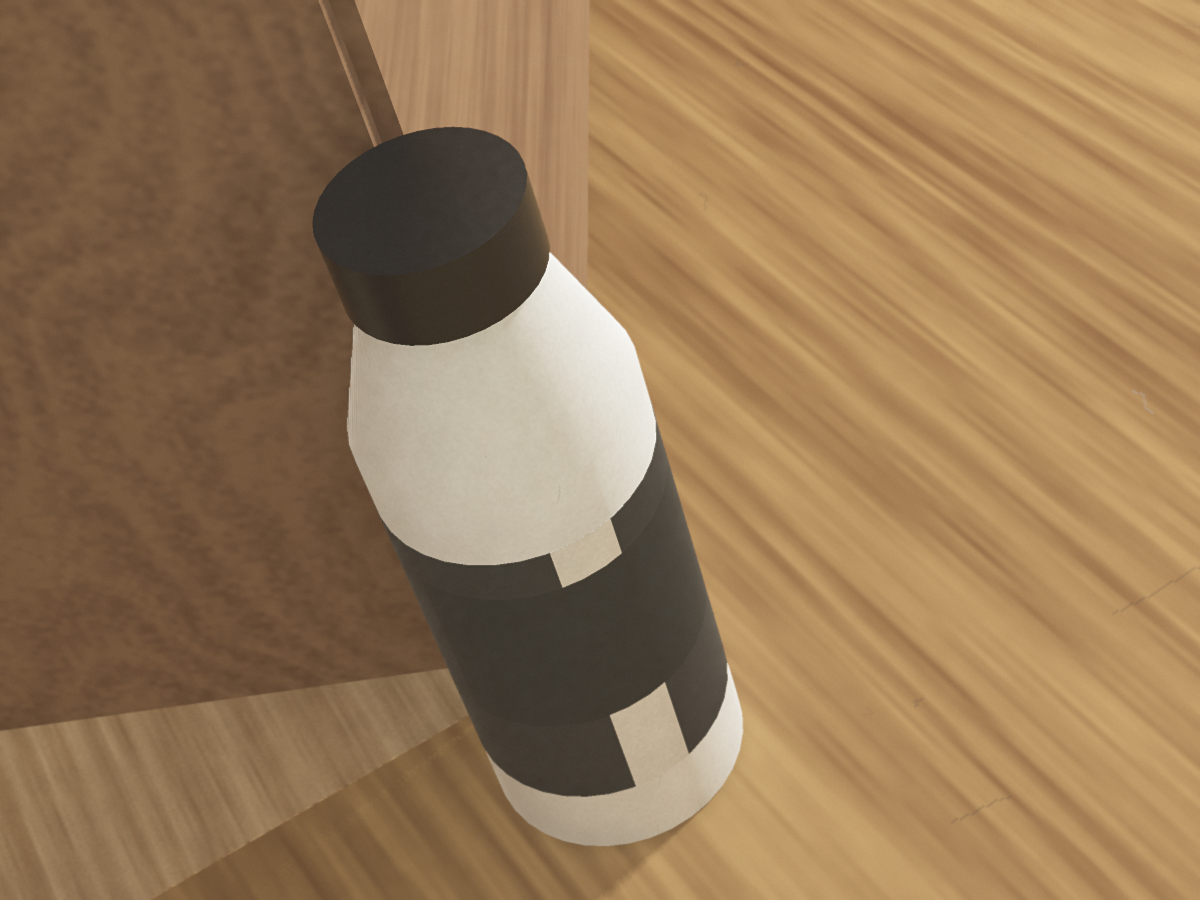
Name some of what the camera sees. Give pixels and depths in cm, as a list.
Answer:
- bottle (527, 491): 30.3 cm

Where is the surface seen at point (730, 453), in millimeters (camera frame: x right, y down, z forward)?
(25, 1, 422)

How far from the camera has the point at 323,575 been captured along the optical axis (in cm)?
38.1

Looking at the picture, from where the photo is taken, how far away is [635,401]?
12.29 inches

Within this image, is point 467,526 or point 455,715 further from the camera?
point 455,715

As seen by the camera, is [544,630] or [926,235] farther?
[926,235]

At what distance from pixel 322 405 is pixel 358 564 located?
1.56 inches

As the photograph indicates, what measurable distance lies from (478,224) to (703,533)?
13.7 centimetres

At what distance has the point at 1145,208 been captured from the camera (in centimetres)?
44.3

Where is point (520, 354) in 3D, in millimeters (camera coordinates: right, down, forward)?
(-11, -13, 296)

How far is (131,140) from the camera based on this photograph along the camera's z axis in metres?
0.311

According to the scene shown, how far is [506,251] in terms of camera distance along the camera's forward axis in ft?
0.939

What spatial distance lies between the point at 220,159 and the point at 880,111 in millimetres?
208

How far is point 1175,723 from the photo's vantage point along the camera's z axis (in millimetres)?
358

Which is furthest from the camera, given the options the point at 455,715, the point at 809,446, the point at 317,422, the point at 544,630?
the point at 809,446

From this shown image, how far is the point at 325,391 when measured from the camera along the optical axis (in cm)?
34.8

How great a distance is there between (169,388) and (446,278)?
8.2cm

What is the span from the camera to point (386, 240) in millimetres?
287
